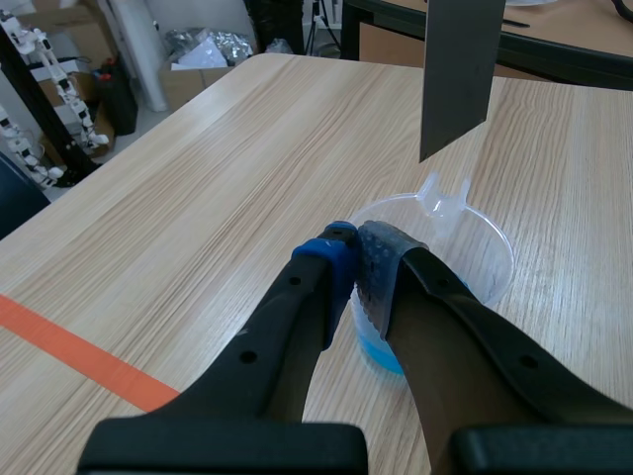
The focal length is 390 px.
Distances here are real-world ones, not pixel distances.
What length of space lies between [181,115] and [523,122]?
0.434m

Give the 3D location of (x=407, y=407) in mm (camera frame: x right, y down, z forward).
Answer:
(54, 100, 237)

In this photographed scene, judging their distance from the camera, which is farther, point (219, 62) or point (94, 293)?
point (219, 62)

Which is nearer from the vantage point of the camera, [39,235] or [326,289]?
[326,289]

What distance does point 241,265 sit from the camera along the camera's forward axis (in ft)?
1.077

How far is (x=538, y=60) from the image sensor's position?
58.1 cm

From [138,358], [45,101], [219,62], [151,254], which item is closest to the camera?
[138,358]

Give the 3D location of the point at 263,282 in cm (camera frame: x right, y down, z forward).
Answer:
(-4.5, 3.1, 31.4)

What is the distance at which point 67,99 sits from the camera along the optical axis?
165.4 cm

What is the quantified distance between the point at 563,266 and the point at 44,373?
0.393m

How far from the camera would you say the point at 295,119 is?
495 millimetres

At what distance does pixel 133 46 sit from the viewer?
2.035 meters

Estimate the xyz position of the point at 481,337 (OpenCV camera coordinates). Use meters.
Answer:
(0.031, 0.018, 0.075)

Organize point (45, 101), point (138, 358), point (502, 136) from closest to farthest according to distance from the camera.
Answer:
1. point (138, 358)
2. point (502, 136)
3. point (45, 101)

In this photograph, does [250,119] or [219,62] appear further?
[219,62]

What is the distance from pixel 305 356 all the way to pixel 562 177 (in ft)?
1.262

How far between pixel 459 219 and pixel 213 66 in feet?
6.995

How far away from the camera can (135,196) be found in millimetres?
407

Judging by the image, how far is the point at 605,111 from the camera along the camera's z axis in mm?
452

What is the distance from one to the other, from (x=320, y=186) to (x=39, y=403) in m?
0.287

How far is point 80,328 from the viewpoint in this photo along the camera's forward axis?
29.5cm

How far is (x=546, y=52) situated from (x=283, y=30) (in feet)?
6.122

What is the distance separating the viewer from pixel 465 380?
0.079 metres
